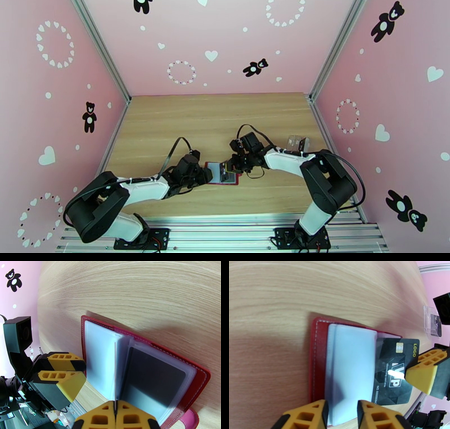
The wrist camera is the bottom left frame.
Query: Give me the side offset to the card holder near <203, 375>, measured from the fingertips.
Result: Right 6.3 cm
